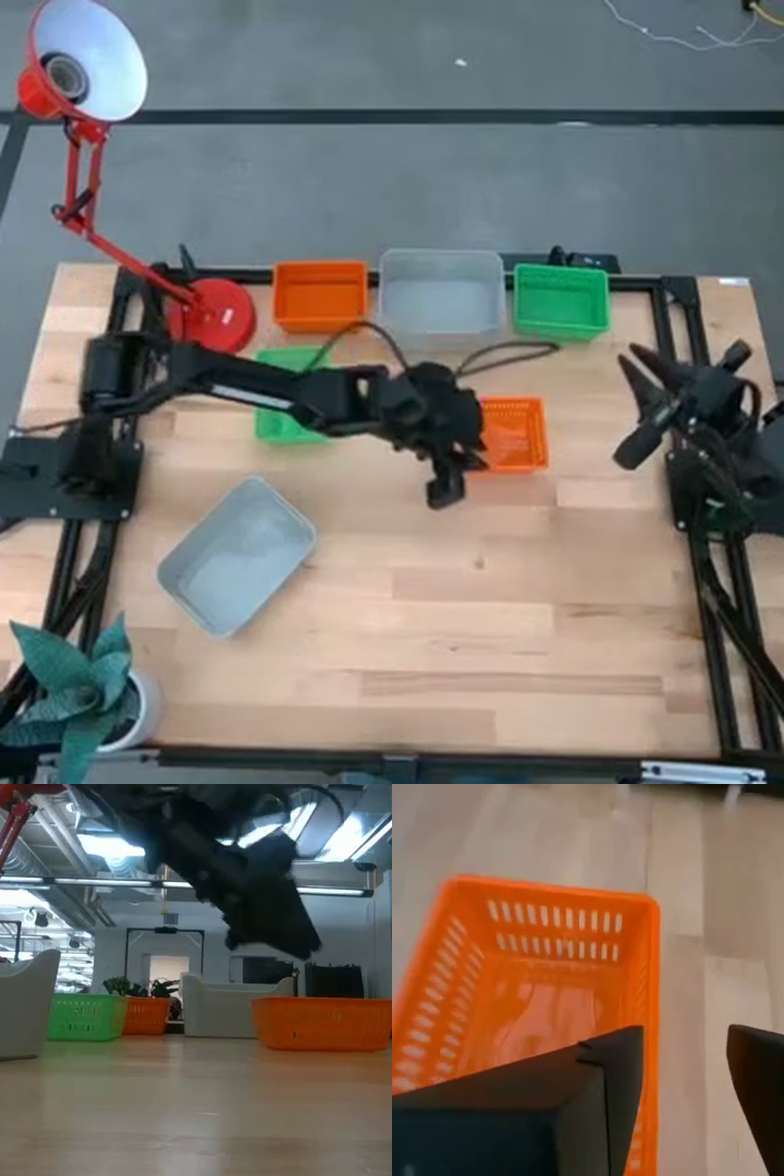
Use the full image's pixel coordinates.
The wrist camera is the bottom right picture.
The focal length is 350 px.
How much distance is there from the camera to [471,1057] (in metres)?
0.229

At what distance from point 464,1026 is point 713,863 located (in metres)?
0.257

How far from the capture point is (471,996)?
0.246 metres

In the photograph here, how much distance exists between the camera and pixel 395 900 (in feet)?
0.938

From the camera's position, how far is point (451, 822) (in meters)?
0.332

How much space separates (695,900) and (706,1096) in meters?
0.169

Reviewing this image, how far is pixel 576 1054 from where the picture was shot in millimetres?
72

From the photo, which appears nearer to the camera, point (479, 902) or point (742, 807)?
point (479, 902)

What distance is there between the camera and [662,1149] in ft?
0.660

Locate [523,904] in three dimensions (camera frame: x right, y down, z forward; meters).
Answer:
(-0.039, -0.047, 0.228)

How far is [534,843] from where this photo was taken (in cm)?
32.5

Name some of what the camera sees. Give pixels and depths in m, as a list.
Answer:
- orange basket [524,1003]: 0.248 m

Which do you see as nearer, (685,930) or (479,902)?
(479,902)

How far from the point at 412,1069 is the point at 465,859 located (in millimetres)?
186

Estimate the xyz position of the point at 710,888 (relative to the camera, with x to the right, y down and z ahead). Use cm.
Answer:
(11.1, -8.3, 30.7)

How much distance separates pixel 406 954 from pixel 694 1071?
0.687ft

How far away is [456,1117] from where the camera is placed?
0.131 feet

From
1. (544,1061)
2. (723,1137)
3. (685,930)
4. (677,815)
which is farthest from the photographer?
(677,815)
